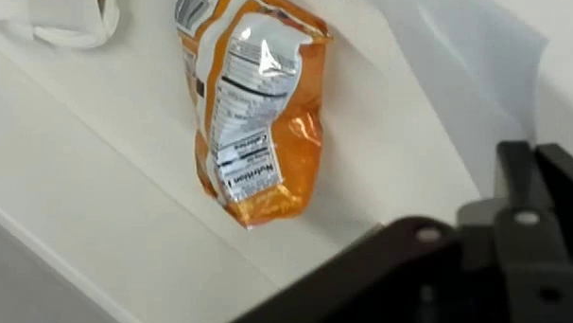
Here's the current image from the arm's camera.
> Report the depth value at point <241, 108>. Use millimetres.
405 mm, roughly.
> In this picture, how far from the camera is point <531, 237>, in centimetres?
I'd say 11.6 cm.
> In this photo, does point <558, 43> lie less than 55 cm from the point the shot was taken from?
yes
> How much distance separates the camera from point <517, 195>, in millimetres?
Maybe 136 mm.
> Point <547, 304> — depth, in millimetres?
Looks like 91 mm.
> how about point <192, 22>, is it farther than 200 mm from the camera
yes
